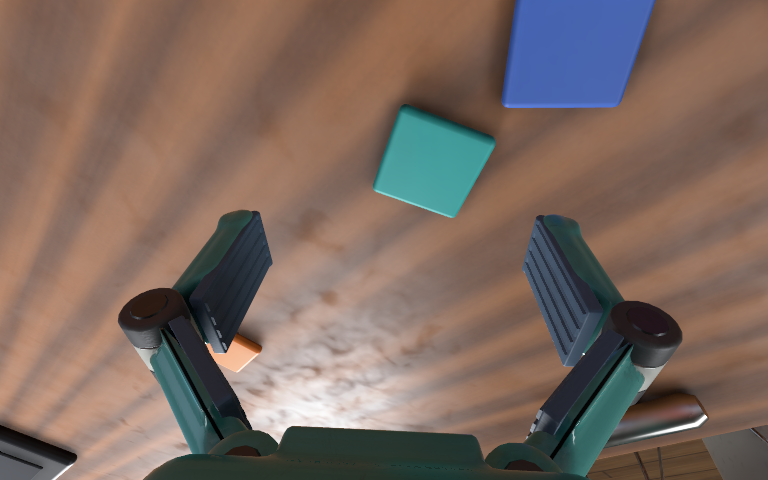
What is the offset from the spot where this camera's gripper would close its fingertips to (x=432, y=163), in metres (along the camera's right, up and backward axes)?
(0.019, 0.037, -0.042)

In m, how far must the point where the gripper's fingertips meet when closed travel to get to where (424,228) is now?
0.079

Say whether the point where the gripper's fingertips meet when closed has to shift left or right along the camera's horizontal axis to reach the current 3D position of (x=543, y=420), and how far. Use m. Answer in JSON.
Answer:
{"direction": "right", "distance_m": 0.028}

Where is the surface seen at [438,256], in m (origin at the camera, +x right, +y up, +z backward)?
(0.033, -0.010, -0.225)

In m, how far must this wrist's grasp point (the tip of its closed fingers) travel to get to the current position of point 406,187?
0.059

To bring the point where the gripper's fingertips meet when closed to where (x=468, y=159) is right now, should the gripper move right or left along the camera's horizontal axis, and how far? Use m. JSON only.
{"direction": "right", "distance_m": 0.036}

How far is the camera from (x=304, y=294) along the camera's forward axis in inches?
10.36

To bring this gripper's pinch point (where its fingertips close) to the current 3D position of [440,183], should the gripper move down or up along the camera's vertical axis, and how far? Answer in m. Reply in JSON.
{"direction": "up", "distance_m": 0.028}

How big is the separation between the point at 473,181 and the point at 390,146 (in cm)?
4.5

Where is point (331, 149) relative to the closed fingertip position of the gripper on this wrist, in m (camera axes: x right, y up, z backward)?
(-0.031, 0.046, -0.054)

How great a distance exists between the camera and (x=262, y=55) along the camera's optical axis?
16.6 cm

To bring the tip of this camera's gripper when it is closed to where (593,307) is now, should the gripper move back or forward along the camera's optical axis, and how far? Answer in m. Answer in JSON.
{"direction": "back", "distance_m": 0.044}

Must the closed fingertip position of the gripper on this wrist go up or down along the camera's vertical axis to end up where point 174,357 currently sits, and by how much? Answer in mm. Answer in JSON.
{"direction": "down", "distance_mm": 27}

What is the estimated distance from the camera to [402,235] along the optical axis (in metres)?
0.218

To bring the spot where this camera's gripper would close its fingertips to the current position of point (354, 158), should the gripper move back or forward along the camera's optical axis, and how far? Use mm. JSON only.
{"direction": "forward", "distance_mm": 55}

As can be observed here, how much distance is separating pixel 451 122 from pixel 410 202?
1.82 inches

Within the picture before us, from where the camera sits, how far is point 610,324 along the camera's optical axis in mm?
89

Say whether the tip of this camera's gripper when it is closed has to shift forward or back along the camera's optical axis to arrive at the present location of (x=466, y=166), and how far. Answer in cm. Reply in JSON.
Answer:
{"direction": "forward", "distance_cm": 4.1}

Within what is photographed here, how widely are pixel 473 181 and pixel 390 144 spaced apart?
0.045 m

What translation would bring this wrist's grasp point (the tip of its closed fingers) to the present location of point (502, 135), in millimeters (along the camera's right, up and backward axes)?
(52, 49, -37)
